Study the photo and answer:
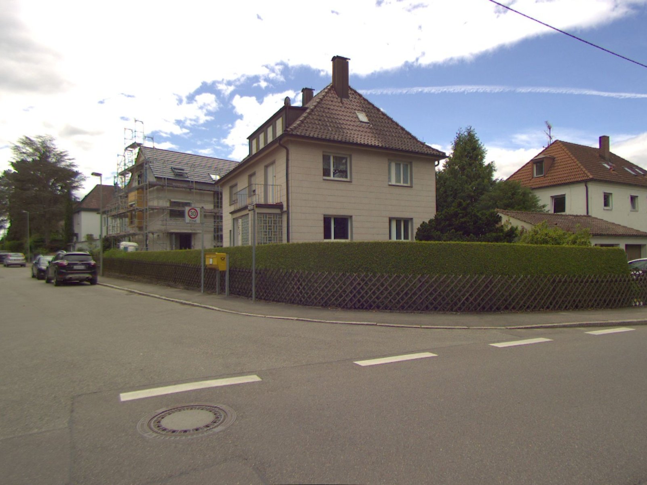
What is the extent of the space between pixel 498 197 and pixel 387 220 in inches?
461

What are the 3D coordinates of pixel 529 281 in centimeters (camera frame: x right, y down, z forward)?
(578, 104, 1121)

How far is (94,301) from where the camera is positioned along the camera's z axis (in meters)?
12.8

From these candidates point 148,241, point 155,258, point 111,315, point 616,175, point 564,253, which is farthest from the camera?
point 148,241

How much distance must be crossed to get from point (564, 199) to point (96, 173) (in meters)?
32.9

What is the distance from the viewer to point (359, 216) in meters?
19.3

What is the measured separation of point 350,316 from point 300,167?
9732mm

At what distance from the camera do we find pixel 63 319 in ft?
30.9

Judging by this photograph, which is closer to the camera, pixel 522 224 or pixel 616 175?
pixel 522 224

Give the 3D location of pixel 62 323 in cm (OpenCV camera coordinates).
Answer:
(-586, 176, 888)

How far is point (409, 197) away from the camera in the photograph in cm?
2079

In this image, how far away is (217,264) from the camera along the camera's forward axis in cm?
1342

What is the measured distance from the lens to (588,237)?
2011 centimetres

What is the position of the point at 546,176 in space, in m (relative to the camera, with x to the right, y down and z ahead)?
(17.57, -5.05, 31.62)

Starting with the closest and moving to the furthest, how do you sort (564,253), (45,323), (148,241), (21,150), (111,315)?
(45,323) → (111,315) → (564,253) → (148,241) → (21,150)

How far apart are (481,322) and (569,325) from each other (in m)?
1.92

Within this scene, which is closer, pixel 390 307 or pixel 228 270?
pixel 390 307

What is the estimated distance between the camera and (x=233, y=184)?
26.0 m

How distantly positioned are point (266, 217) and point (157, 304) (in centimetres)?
719

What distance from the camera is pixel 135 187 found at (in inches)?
1446

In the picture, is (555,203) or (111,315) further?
(555,203)

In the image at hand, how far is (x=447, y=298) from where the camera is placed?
10621 millimetres

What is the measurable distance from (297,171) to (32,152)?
5787 centimetres
